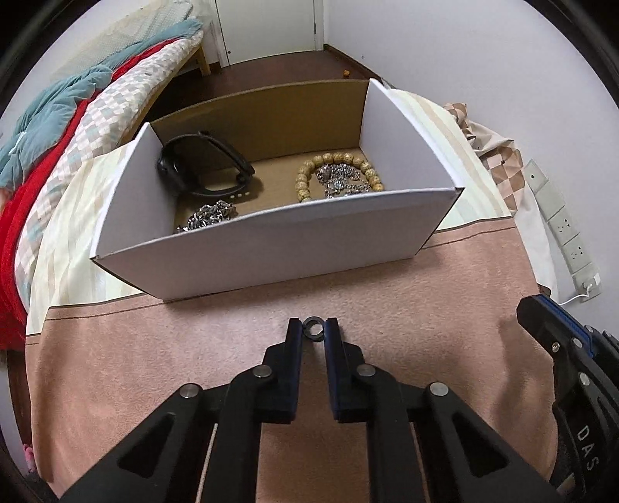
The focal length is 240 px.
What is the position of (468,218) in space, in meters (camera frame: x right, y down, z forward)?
(0.132, -0.037, 0.165)

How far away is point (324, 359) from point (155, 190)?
16.3 cm

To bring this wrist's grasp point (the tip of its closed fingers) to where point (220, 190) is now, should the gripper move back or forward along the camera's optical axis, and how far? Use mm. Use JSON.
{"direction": "forward", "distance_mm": 44}

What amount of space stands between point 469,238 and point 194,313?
0.687ft

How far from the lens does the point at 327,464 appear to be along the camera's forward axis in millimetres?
99

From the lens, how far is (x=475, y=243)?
0.155 meters

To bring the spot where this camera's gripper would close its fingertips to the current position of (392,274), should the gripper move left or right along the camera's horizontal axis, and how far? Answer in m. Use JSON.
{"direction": "right", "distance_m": 0.053}

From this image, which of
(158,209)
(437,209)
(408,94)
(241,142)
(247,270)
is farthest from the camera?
(408,94)

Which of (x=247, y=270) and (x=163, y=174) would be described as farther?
(x=163, y=174)

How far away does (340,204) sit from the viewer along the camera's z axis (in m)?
0.086

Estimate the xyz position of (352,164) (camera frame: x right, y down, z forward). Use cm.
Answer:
(3.5, -8.2, 18.5)

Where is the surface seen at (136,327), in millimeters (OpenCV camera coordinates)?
(-128, 47, 134)

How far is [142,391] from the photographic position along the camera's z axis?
0.114m

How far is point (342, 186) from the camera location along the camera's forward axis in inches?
6.92

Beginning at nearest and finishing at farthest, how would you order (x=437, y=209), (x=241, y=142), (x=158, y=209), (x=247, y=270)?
(x=437, y=209) < (x=247, y=270) < (x=158, y=209) < (x=241, y=142)

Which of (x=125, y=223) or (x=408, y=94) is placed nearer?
(x=125, y=223)

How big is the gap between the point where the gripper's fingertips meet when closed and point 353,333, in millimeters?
26

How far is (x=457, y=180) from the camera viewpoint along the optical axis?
89 mm

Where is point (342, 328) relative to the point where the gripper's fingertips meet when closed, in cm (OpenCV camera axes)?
(1.9, 0.4, 0.4)

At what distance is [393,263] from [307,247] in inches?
2.68

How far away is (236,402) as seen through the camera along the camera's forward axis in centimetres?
6.3

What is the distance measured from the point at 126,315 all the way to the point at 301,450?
15.4 cm

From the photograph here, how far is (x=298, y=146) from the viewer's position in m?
0.187

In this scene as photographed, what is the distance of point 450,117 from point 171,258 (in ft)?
1.043

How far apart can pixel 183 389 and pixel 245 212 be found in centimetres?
13.3

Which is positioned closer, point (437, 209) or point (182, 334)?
point (437, 209)

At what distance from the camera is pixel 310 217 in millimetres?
90
